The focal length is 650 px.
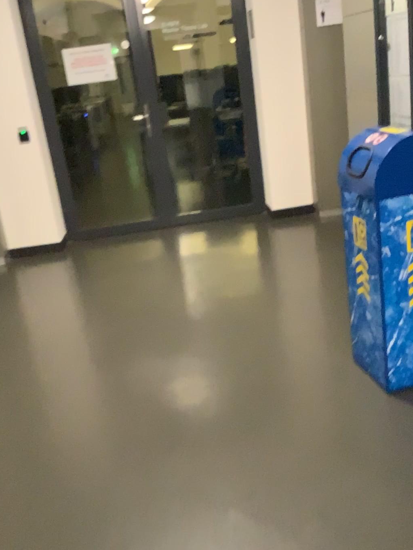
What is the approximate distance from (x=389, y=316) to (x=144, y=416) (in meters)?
1.15

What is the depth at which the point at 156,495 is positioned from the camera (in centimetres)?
233

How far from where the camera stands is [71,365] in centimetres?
351

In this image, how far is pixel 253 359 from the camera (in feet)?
10.8

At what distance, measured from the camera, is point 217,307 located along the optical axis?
4067 millimetres

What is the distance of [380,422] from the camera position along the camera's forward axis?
261 cm

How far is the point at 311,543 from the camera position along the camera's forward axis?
2.00 meters

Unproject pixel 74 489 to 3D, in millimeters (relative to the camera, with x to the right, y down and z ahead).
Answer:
(-489, 798, 2426)

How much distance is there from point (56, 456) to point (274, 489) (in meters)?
0.93

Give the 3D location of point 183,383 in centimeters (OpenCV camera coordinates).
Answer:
(-11, 52, 314)

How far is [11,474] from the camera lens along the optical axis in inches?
101

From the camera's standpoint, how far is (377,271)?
265 cm

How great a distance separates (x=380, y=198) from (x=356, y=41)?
5.53 feet

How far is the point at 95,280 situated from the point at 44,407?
197cm

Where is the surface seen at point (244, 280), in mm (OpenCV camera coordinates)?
(263, 38, 4475)

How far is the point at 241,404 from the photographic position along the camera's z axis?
2879 mm
